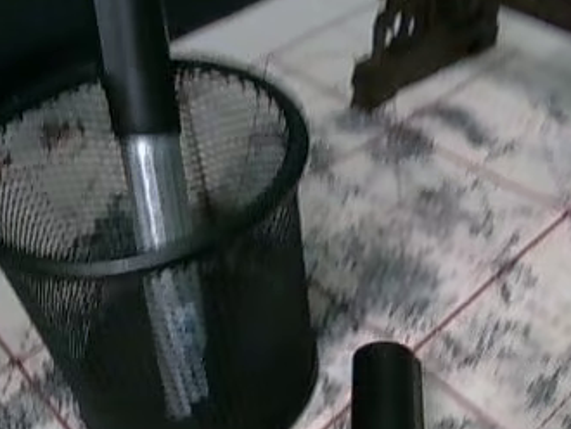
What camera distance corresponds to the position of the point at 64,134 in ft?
0.667

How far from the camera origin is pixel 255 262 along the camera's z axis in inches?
6.69

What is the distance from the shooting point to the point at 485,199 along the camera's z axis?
0.948 ft

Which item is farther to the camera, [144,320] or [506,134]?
[506,134]

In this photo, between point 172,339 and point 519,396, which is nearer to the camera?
point 172,339

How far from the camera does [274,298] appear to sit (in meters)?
0.185

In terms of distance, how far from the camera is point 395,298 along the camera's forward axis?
255 millimetres

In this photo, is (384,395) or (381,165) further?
(381,165)

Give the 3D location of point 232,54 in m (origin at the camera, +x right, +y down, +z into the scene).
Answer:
(-0.028, -0.088, 0.392)

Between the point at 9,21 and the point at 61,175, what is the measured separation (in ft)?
0.843

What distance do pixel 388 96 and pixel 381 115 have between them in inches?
0.56

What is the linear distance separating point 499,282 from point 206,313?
13.3 centimetres

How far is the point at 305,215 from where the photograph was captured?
29.3 cm

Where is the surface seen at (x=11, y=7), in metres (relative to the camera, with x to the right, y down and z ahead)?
(-0.162, -0.122, 0.436)

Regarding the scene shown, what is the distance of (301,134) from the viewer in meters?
0.174

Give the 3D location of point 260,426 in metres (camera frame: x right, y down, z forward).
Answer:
(-0.008, 0.065, 0.207)

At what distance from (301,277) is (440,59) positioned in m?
0.203

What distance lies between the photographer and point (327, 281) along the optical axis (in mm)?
264

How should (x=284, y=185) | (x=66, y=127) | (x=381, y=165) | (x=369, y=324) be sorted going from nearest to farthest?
(x=284, y=185) < (x=66, y=127) < (x=369, y=324) < (x=381, y=165)

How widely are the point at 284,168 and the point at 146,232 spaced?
0.130 ft

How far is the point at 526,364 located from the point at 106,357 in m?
0.140

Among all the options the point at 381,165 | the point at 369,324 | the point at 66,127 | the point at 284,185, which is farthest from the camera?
the point at 381,165

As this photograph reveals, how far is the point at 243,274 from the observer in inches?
6.64
